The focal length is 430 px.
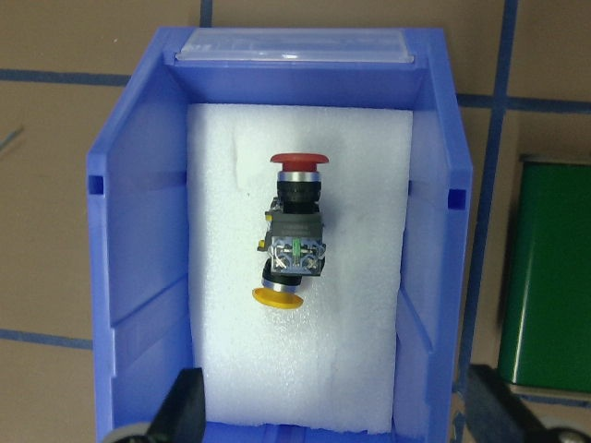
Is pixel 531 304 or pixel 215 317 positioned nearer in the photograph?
pixel 531 304

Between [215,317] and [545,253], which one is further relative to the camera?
[215,317]

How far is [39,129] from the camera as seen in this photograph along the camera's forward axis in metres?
0.374

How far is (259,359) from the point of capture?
0.345 metres

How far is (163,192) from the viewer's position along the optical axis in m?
0.303

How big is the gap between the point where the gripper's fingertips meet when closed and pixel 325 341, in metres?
0.182

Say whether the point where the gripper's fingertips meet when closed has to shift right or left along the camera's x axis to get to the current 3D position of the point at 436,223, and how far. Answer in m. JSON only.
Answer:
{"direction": "right", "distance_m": 0.062}

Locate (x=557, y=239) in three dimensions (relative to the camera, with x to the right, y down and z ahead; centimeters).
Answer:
(16.6, 1.0, 27.4)

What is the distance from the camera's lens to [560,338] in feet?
0.922

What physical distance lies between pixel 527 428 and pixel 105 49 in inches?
15.30

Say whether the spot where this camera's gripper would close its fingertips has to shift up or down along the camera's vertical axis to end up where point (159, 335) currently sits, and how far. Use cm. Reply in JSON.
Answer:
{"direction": "down", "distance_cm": 2.2}

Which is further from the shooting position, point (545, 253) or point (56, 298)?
point (56, 298)

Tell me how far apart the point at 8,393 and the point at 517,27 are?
0.555m

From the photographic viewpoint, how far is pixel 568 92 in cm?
32.8

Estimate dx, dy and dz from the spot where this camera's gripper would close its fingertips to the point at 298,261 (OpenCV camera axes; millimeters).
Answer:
(-12, -33, 115)

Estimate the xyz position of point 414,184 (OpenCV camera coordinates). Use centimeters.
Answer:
(8.1, -2.7, 29.9)

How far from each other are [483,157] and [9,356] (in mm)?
464

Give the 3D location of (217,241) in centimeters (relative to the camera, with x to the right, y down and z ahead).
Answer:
(-6.4, 1.4, 33.8)

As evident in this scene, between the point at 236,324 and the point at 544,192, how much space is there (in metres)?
0.240

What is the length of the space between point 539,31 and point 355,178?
0.181 m

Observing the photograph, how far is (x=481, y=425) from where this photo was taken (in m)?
0.132

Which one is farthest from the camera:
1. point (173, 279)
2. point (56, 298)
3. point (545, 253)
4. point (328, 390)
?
point (56, 298)

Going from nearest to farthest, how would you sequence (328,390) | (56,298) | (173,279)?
(173,279) → (328,390) → (56,298)

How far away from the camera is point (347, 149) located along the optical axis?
320 millimetres

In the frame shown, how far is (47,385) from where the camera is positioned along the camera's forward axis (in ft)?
1.334

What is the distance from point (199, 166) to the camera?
0.334 meters

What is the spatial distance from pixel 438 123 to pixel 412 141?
0.073 meters
